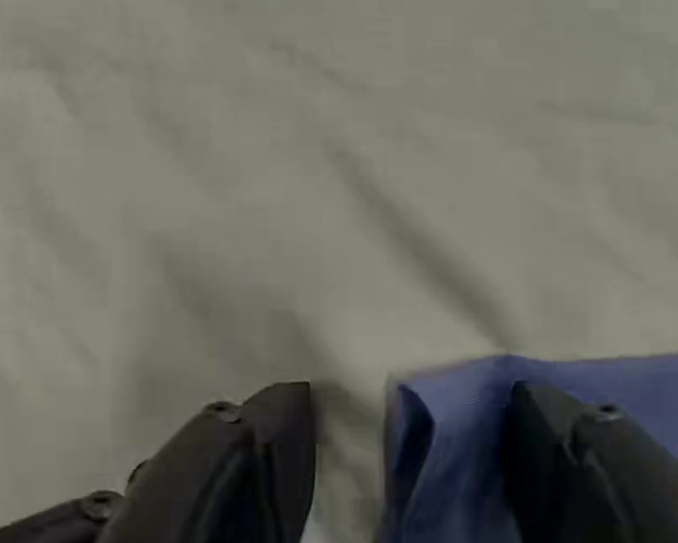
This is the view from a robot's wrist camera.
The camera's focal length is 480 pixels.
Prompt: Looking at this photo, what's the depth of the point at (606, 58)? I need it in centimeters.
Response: 12.8 centimeters.

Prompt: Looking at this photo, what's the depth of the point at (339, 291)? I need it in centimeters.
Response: 11.9 centimeters.

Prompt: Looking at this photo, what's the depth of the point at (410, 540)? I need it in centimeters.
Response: 10.4 centimeters.

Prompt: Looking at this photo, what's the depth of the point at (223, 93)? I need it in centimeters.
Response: 14.0 centimeters.

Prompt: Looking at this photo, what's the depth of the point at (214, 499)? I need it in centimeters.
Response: 7.5 centimeters.

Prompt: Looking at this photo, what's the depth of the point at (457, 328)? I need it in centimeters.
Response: 11.3 centimeters.

